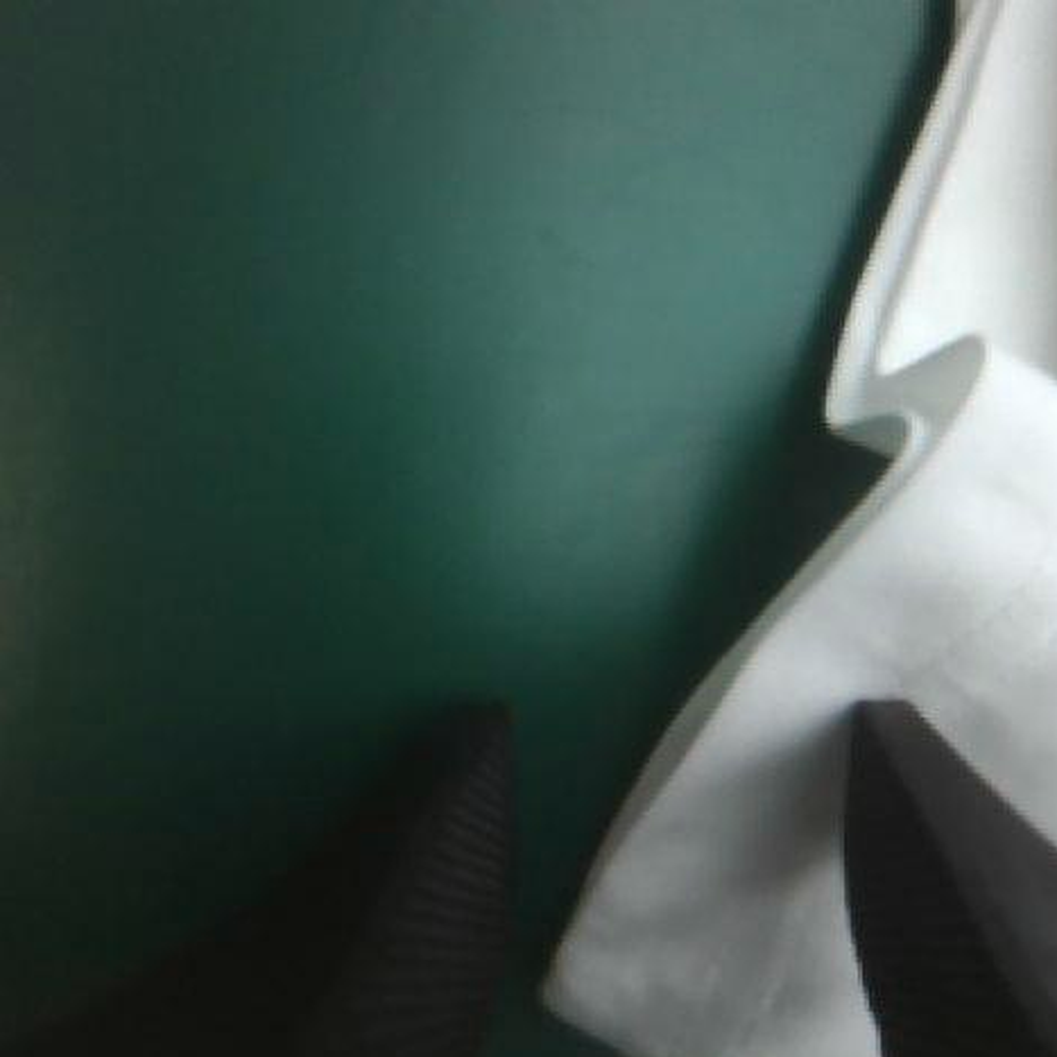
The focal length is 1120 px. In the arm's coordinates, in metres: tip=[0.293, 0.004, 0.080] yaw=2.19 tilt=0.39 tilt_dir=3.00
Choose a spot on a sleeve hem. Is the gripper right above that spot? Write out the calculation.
Sleeve hem: at (729, 908)
Spot straight below the gripper: (691, 781)
Gap right in the picture ≈ 0.004 m
Gap up in the picture ≈ -0.014 m
Picture right, in the arm's axes = (cos(yaw), sin(yaw)) = (cos(2.19), sin(2.19)) = (-0.580, 0.814)
Picture up, in the arm's axes = (-sin(yaw), cos(yaw)) = (-0.814, -0.580)
Move = gap right · picture right + gap up · picture up = 0.004 · (-0.580, 0.814) + (-0.014) · (-0.814, -0.580) = (0.009, 0.011) m
Goal = tip + move = (0.293, 0.004) + (0.009, 0.011) = (0.302, 0.015) m
Length of the move = √(0.009² + 0.011²) = 0.014 m
Lined up (within 0.02 m)? 0.014 < 0.02, so yes
